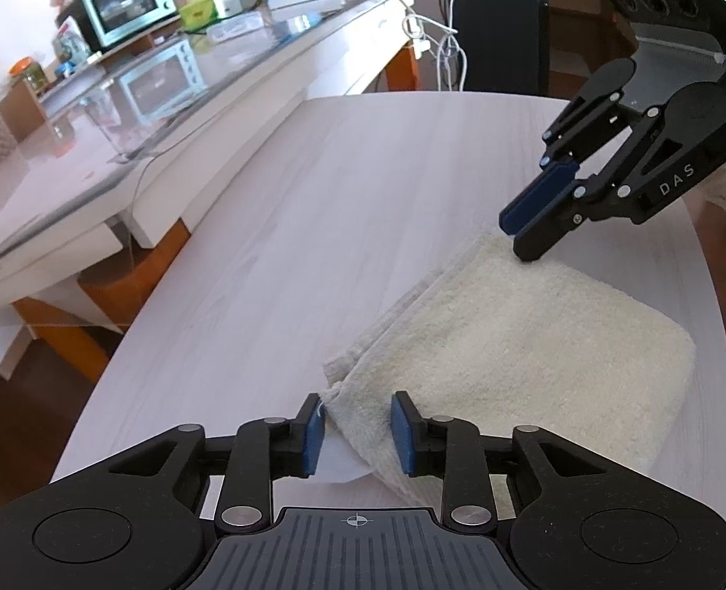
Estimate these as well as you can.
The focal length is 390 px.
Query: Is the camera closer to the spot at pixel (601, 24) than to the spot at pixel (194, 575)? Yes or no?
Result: No
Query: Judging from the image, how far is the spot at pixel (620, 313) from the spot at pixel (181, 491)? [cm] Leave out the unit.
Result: 20.9
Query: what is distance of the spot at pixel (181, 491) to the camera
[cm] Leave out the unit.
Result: 6.5
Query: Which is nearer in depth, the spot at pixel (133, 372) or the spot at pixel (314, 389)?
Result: spot at pixel (314, 389)
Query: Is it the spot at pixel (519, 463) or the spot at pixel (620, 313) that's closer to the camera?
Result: spot at pixel (519, 463)
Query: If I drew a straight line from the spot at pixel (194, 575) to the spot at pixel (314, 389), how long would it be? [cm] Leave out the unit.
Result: 14.9
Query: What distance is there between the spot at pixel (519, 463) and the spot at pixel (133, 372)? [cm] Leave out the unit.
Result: 23.4
